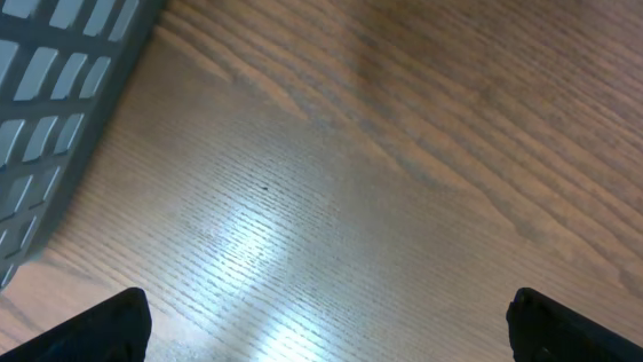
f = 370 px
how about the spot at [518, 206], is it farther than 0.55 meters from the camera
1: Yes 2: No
2

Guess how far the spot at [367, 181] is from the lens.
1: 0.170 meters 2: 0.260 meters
2

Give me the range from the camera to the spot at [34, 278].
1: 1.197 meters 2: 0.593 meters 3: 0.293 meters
3

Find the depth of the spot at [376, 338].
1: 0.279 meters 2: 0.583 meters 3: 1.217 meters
1

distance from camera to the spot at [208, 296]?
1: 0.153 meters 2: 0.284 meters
2

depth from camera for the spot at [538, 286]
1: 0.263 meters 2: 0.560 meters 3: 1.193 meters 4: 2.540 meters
1

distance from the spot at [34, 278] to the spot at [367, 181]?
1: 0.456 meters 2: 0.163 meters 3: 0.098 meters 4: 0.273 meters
4

